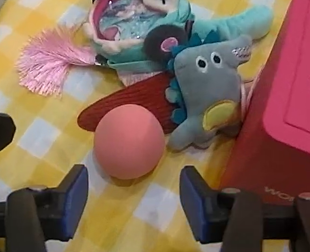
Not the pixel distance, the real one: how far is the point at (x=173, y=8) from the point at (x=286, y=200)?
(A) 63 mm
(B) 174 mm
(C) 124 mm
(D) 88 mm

(B)

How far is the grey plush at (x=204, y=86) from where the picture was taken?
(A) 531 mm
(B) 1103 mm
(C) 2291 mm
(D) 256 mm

(D)

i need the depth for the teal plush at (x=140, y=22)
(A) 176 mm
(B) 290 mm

(B)

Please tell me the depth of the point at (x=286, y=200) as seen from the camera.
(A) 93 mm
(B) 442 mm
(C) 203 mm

(C)

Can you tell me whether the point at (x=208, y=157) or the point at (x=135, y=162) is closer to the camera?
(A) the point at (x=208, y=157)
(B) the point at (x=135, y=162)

(B)

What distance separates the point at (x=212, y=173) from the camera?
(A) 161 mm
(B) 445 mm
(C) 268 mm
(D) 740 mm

(C)

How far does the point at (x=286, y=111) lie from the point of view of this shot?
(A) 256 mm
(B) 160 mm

(B)

